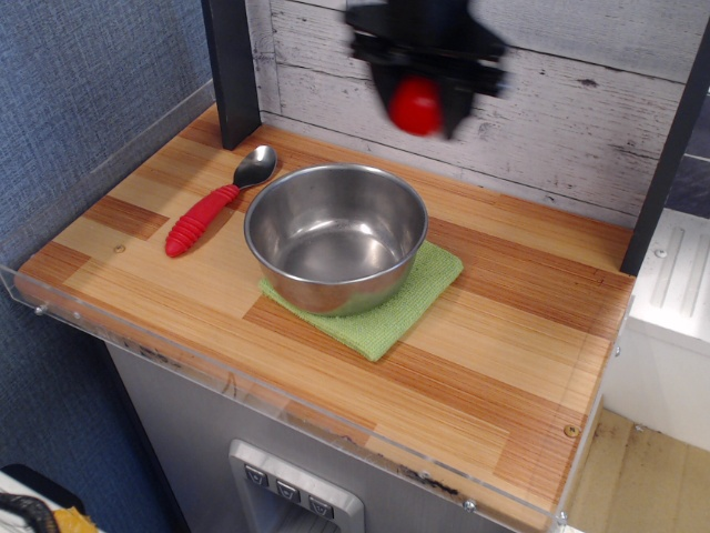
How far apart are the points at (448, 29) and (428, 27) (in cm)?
1.9
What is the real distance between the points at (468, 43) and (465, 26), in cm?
1.5
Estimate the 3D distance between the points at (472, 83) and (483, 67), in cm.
1.0
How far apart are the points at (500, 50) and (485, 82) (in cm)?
2.2
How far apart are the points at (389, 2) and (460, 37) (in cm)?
4.1
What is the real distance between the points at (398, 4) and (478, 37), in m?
0.045
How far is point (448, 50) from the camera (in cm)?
35.0
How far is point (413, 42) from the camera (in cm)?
35.7
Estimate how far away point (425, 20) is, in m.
0.341
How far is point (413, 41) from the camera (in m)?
0.357
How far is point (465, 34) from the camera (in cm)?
35.4
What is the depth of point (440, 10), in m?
0.349
